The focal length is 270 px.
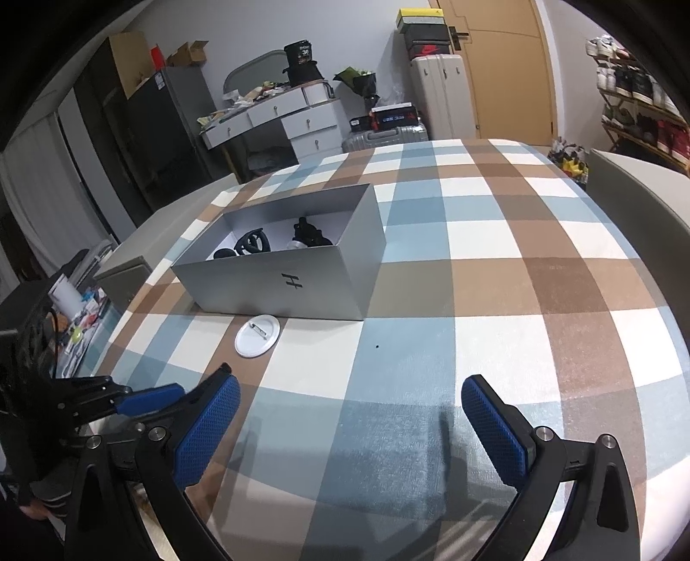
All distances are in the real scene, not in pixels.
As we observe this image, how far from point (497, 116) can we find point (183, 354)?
7.707 feet

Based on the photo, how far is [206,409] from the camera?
3.09 inches

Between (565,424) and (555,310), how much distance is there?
83 mm

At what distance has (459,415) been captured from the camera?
4.89 inches

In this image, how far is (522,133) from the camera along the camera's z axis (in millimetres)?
1524

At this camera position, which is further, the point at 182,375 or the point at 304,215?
the point at 304,215

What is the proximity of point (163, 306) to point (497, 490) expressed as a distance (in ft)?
1.304

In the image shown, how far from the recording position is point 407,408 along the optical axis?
0.136 metres

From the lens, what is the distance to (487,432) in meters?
0.078

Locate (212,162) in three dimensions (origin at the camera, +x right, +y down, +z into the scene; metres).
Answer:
(-1.067, -1.043, 1.630)

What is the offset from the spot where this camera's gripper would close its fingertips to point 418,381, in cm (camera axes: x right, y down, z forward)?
(3.7, 1.1, 1.7)

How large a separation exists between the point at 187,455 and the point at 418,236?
0.802ft

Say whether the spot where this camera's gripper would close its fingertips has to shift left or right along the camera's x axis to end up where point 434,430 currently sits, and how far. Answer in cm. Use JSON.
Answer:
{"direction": "right", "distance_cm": 4.2}

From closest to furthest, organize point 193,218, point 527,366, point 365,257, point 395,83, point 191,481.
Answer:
point 191,481 < point 527,366 < point 365,257 < point 193,218 < point 395,83

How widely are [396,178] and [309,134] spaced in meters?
1.411

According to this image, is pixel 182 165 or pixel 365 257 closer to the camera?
pixel 365 257

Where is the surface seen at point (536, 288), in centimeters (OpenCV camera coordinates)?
(13.8, -0.8, 16.4)

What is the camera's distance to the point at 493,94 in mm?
1361

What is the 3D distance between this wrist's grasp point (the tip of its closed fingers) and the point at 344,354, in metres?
0.045

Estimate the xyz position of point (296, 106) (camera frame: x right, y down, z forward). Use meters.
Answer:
(-0.339, -1.172, 1.285)

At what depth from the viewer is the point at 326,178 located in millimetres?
458

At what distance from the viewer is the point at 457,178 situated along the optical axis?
0.327 m

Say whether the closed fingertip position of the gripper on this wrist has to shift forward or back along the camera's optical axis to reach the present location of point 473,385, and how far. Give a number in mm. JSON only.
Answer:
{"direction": "back", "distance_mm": 33}

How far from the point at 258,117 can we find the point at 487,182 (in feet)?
5.389

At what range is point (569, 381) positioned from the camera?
0.111m

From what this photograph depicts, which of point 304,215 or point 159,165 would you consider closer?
point 304,215

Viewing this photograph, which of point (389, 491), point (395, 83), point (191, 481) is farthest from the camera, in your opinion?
point (395, 83)
